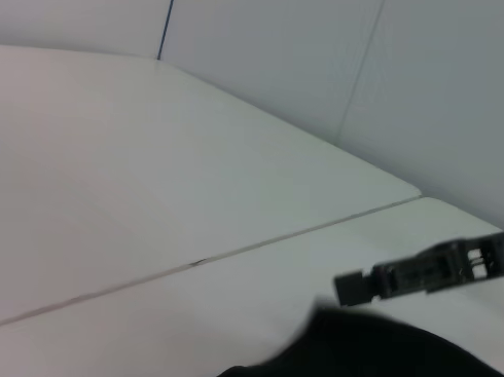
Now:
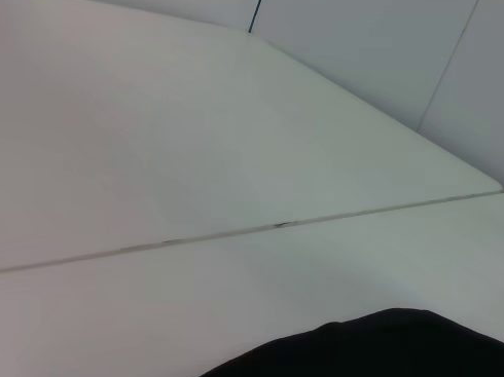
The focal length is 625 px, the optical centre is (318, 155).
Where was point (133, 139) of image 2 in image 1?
[33, 190]
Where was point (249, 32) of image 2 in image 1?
[158, 59]
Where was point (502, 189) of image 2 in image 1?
[421, 194]
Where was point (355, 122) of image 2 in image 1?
[272, 142]
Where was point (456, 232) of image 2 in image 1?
[377, 245]
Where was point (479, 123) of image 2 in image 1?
[394, 131]
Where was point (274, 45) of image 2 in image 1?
[185, 70]
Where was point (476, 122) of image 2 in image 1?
[391, 130]
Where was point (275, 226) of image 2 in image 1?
[190, 265]
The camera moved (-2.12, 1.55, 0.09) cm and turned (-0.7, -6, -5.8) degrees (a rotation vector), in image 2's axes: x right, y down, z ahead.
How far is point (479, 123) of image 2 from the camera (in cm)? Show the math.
Same point in image 1: (394, 131)
Lens distortion: small
With the camera's turn undone = (394, 131) rotated by (0.7, 6, 5.8) degrees = (464, 134)
Shift in x = 464 - 479 = -15 px
Pixels from centre = 464 - 318 = 146 px
Depth = (focal length × move right - pixels from centre × move ahead) / shift = (625 × (-2.12) - 146 × 0.09) / (-15) = (-1325 - 13.14) / (-15) = -1338.14 / (-15) = 89.2 cm
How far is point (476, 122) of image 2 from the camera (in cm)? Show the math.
Same point in image 1: (391, 130)
Lens distortion: small
With the camera's turn undone = (391, 130) rotated by (0.7, 6, 5.8) degrees = (461, 133)
Shift in x = 461 - 476 = -15 px
Pixels from centre = 461 - 318 = 143 px
Depth = (focal length × move right - pixels from centre × move ahead) / shift = (625 × (-2.12) - 143 × 0.09) / (-15) = (-1325 - 12.87) / (-15) = -1337.87 / (-15) = 89.2 cm
